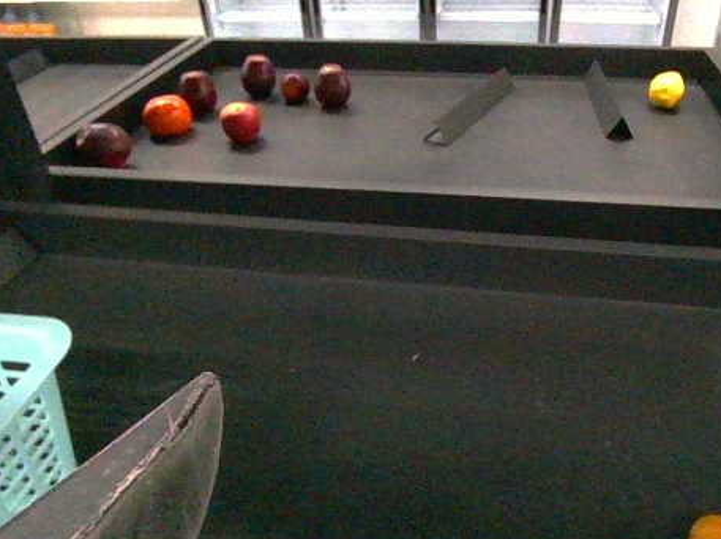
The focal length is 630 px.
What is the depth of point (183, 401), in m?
0.088
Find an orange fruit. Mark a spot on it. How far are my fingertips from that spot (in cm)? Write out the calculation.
Where the fingertips would meet: at (476, 400), depth ≈ 10.0 cm
Orange fruit: at (168, 114), depth ≈ 120.2 cm
Forward = object depth − fingertip depth = 120.2 − 10.0 = 110.2 cm
Right of the fingertips ≈ -50.7 cm
Down from the fingertips ≈ -30.2 cm
Total distance = √(forward² + right² + down²) = √(110.2² + (-50.7)² + (-30.2)²) = 125.0 cm
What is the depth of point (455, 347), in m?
0.726
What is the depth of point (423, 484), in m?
0.573
